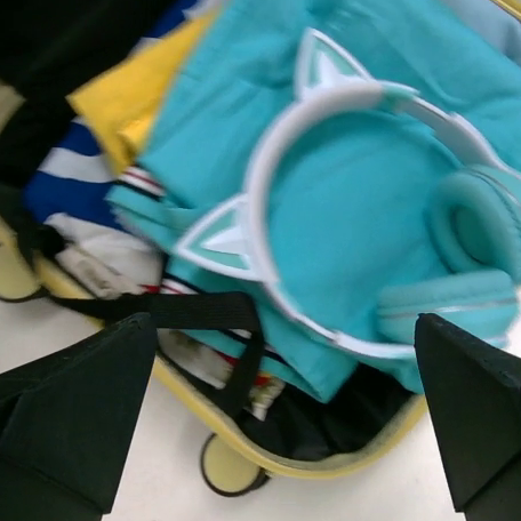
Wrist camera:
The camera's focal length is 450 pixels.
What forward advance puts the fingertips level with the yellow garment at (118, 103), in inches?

~8.2 in.

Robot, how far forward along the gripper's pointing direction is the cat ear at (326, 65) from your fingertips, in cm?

~19.4 cm.

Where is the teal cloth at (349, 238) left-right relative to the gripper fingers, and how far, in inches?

Right: 1.6 in.

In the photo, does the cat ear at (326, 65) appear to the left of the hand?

No.

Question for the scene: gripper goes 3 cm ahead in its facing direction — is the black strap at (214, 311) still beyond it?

Yes.

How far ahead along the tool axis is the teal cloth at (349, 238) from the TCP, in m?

~0.129 m.

